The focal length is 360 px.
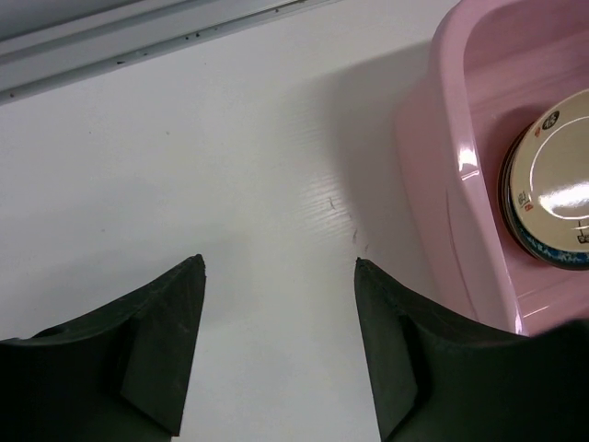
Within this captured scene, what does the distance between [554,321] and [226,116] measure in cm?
39.1

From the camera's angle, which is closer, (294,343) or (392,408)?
(392,408)

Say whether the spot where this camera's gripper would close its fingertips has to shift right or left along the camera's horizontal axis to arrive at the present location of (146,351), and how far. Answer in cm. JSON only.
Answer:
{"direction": "left", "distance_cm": 3.1}

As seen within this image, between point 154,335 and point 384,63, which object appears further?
point 384,63

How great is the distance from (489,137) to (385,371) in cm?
33.1

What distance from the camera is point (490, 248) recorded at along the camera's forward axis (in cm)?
21.0

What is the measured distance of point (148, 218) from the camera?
1.063 feet

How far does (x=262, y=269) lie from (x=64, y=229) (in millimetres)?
178

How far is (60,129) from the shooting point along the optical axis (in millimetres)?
312

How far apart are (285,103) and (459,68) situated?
16.9 centimetres

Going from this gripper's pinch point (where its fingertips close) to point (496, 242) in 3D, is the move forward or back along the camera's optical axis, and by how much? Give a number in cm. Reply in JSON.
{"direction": "forward", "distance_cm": 6.2}

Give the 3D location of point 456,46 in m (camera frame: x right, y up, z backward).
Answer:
(0.090, 0.099, -0.202)

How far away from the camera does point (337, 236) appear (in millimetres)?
346

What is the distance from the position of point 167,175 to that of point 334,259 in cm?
17.3

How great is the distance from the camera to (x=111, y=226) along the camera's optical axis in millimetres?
320

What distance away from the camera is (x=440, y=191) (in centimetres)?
26.7

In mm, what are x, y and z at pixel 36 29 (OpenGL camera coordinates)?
(-233, 171, -319)

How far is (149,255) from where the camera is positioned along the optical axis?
12.81 inches

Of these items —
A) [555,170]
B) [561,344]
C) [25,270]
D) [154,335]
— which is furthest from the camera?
[555,170]

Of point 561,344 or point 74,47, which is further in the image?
point 74,47

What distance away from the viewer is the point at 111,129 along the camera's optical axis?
318 millimetres

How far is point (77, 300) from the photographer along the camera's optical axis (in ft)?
1.048

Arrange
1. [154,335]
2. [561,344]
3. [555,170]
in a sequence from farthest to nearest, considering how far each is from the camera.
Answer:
[555,170] → [154,335] → [561,344]

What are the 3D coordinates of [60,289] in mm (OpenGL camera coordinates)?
(-211, -60, -317)

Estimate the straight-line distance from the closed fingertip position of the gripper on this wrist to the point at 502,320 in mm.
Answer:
154

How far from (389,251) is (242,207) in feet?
0.487

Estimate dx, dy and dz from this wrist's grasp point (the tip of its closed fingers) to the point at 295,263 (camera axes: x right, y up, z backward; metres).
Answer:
(0.005, -0.022, -0.193)
